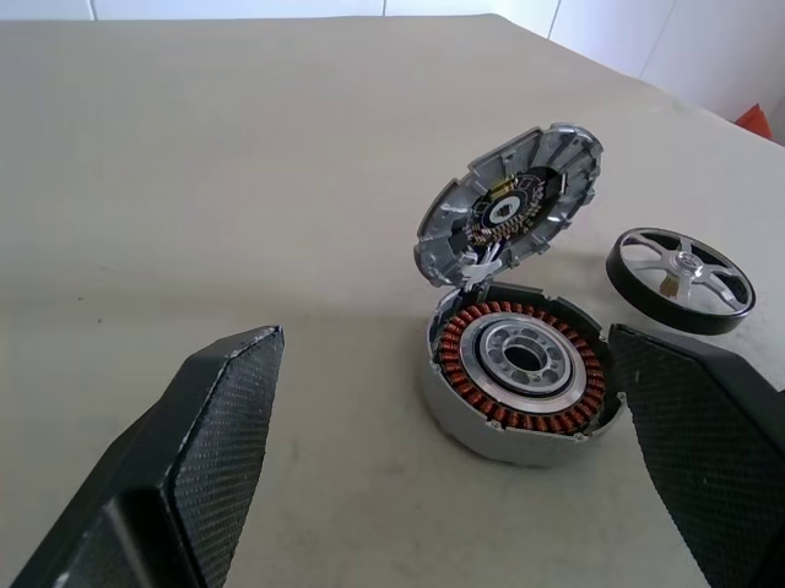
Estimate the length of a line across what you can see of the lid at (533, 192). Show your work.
True size ≈ 8.2 cm
Edge pixels: (415, 254), (599, 158)
Apparent size = sqrt((599 - 415)^2 + (254 - 158)^2) = 208 px
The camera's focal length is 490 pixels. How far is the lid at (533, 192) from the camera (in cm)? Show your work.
Distance = focal length * true size / apparent size = 490 * 8.2 / 208 = 19.3 cm
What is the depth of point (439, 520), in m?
0.180
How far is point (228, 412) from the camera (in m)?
0.074
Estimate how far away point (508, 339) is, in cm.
22.4
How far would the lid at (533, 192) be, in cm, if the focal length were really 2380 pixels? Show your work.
Distance = focal length * true size / apparent size = 2380 * 8.2 / 208 = 93.8 cm
